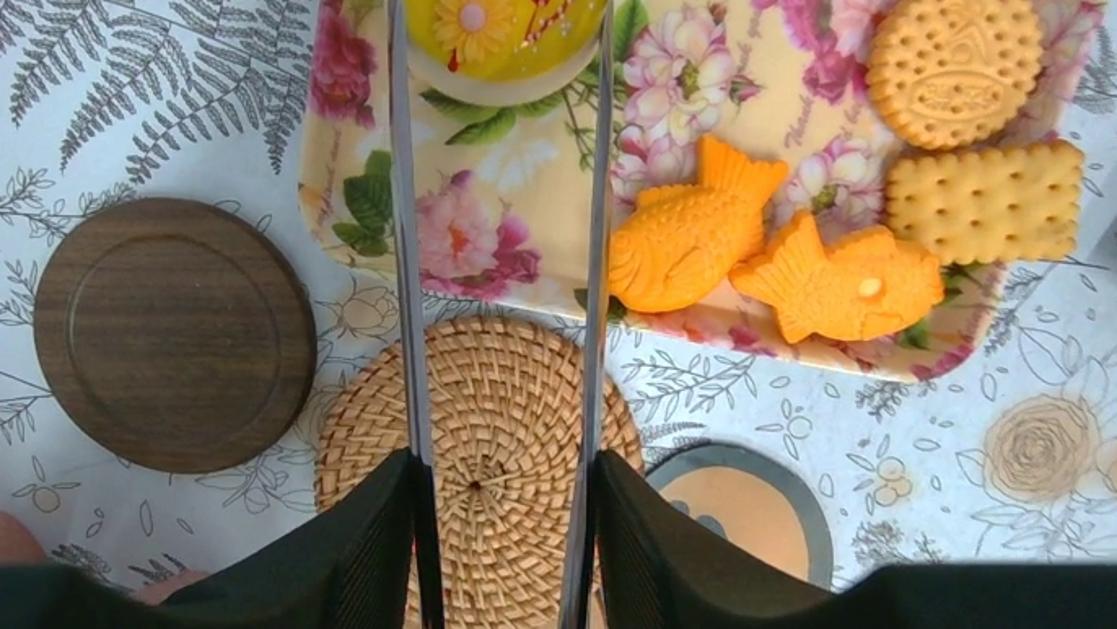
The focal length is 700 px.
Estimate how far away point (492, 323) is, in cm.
22.3
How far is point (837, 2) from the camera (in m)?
0.202
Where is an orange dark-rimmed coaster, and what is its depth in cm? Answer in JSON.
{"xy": [746, 517], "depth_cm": 24.3}
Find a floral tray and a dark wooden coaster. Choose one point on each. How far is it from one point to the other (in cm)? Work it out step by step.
Floral tray: pixel (362, 201), depth ≈ 21.5 cm
Dark wooden coaster: pixel (171, 333), depth ≈ 22.1 cm
Difference in the image plane ≈ 7.4 cm
Depth difference = 22.1 - 21.5 = 0.6 cm
Straight-line distance = √(difference in the image plane² + depth difference²) = √(7.4² + 0.6²) = 7.4 cm
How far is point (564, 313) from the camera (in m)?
0.210
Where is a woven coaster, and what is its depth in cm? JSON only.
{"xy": [502, 411], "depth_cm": 22.5}
